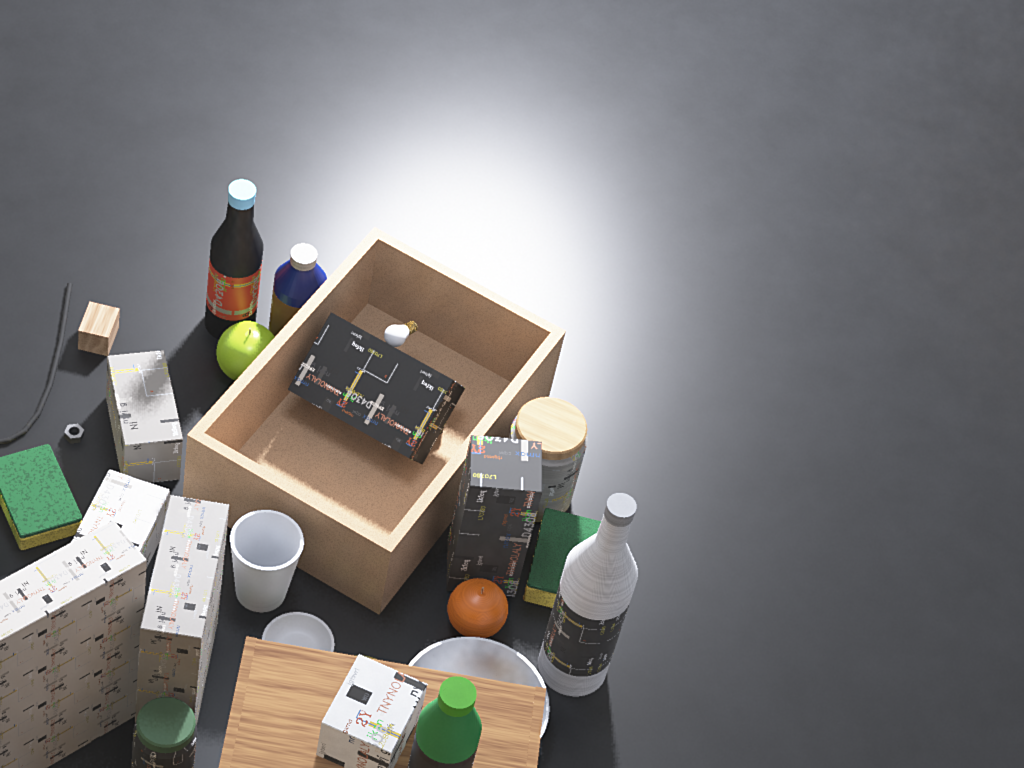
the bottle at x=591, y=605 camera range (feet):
8.4
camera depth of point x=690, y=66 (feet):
11.0
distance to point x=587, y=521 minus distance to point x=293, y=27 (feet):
-1.6
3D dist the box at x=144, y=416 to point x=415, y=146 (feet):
2.0
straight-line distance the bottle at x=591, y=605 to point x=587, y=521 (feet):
0.8
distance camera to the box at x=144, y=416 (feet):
9.1
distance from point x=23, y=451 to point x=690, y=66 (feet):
3.6
